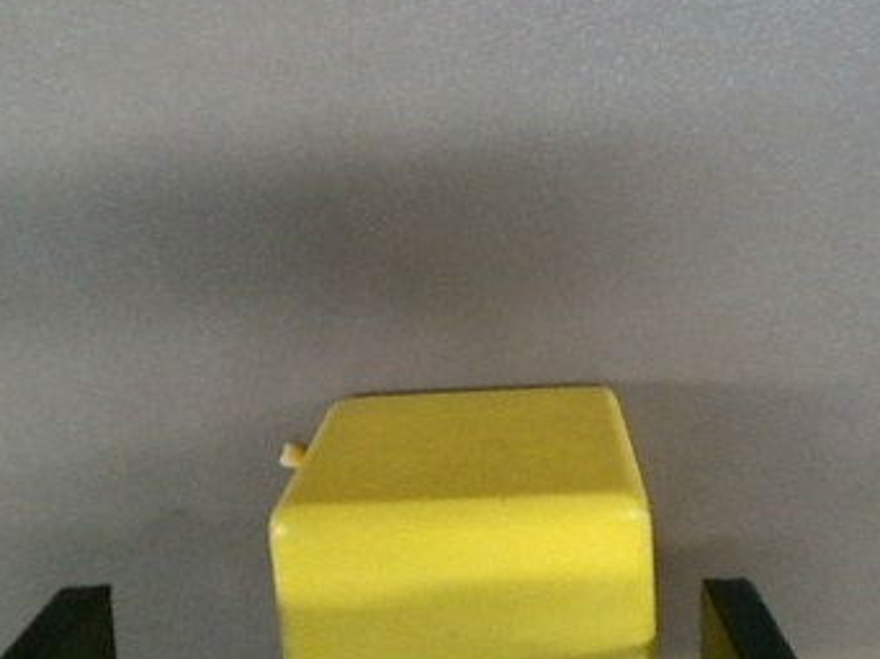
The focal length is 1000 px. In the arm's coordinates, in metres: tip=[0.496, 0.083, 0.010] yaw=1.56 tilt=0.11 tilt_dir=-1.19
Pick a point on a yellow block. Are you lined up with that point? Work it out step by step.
Yellow block: pixel (464, 606)
Spot straight below the gripper: (409, 600)
Gap right in the image ≈ 0.014 m
Gap up in the image ≈ 0.020 m
Image right, in the arm's axes = (cos(yaw), sin(yaw)) = (cos(1.56), sin(1.56)) = (0.011, 1.000)
Image up, in the arm's axes = (-sin(yaw), cos(yaw)) = (-1.000, 0.011)
Move = gap right × image right + gap up × image up = 0.014 × (0.011, 1.000) + 0.020 × (-1.000, 0.011) = (-0.020, 0.014) m
Target = tip + move = (0.496, 0.083) + (-0.020, 0.014) = (0.476, 0.097) m
Length of the move = √((-0.020)² + 0.014²) = 0.024 m
Lined up (within 0.02 m)? 0.024 ≥ 0.02, so no
